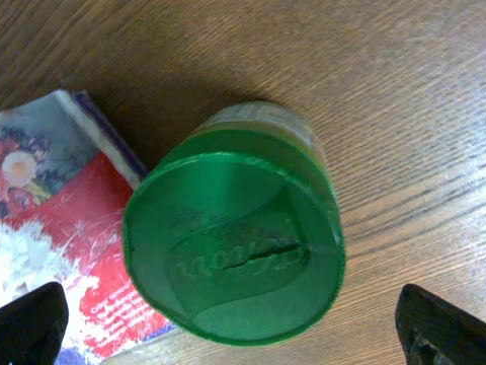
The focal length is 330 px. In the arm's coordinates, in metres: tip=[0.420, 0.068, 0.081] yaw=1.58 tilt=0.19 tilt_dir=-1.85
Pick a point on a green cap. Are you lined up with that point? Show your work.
Green cap: at (236, 258)
Going straight down, the gripper lands at: (228, 296)
Error right in the picture: about 0.002 m
Error up in the picture: about 0.014 m
Picture right, in the arm's axes = (cos(yaw), sin(yaw)) = (cos(1.58), sin(1.58)) = (-0.009, 1.000)
Picture up, in the arm's axes = (-sin(yaw), cos(yaw)) = (-1.000, -0.009)
Move = error right * picture right + error up * picture up = 0.002 * (-0.009, 1.000) + 0.014 * (-1.000, -0.009) = (-0.014, 0.002) m
Target = tip + move = (0.420, 0.068) + (-0.014, 0.002) = (0.406, 0.070) m
Distance to move = sqrt((-0.014)^2 + 0.002^2) = 0.014 m
Lined up (within 0.02 m)? 0.014 < 0.02, so yes
